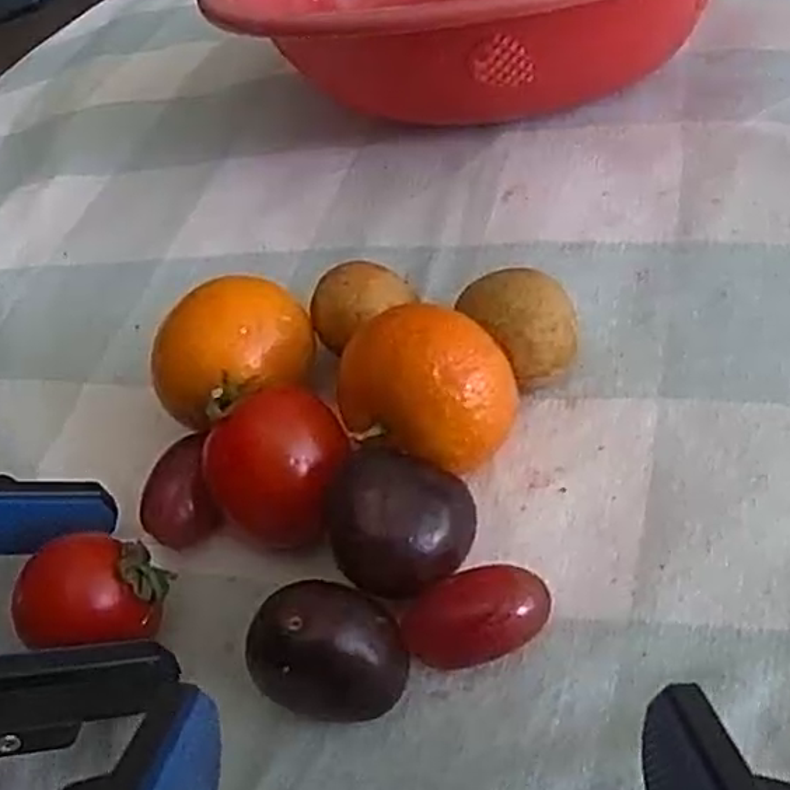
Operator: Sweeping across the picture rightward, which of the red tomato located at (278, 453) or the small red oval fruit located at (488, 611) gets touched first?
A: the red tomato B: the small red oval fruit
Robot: A
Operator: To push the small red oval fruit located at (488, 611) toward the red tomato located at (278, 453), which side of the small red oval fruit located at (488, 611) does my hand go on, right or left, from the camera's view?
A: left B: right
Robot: B
